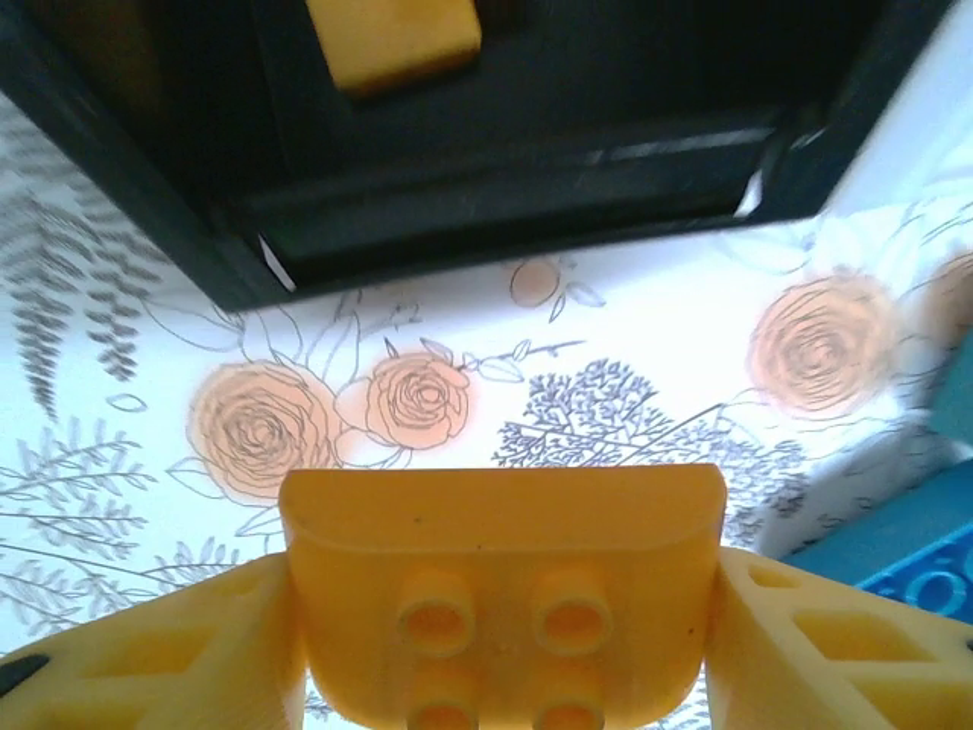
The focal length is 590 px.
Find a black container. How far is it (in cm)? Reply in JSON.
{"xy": [616, 102], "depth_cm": 13.5}
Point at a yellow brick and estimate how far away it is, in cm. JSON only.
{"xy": [380, 44], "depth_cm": 11.6}
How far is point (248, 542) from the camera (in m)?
0.163
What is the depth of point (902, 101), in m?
0.091
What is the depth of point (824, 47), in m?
0.091
